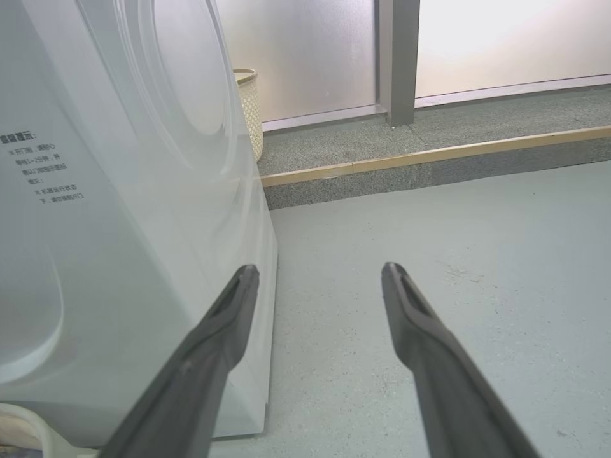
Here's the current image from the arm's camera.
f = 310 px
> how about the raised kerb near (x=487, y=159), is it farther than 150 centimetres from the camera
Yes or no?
no
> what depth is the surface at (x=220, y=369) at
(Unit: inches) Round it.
3 inches
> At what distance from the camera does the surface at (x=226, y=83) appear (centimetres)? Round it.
51 centimetres
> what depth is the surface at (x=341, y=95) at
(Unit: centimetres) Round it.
114 centimetres
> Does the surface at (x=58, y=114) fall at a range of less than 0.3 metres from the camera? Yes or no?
yes
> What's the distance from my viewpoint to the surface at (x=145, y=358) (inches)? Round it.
13 inches
